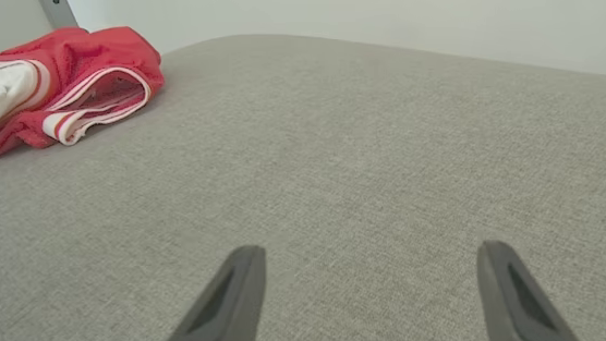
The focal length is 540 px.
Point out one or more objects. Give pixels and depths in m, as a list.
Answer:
- garment (19,99): 0.396 m

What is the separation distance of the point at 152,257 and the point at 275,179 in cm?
7.0

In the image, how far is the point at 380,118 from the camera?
314mm

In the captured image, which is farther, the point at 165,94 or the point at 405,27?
the point at 405,27

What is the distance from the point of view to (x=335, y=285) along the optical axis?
0.20 metres

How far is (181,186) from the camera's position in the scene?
29.4cm

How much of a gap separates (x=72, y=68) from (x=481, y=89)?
300 millimetres

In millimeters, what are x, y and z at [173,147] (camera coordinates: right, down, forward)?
(-76, -13, 342)

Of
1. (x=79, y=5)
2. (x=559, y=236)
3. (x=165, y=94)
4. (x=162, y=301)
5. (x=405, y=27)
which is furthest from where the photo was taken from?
(x=79, y=5)

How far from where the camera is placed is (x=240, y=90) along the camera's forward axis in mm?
406

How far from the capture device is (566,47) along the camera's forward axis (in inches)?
20.17

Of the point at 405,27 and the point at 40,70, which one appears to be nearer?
the point at 40,70

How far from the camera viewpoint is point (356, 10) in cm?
68.4

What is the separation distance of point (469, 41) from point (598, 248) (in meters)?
0.45

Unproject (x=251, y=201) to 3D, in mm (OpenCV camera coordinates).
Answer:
(-24, 15, 264)

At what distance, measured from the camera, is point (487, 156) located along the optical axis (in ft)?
0.82

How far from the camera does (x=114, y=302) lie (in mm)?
230

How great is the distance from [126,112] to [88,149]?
0.145ft
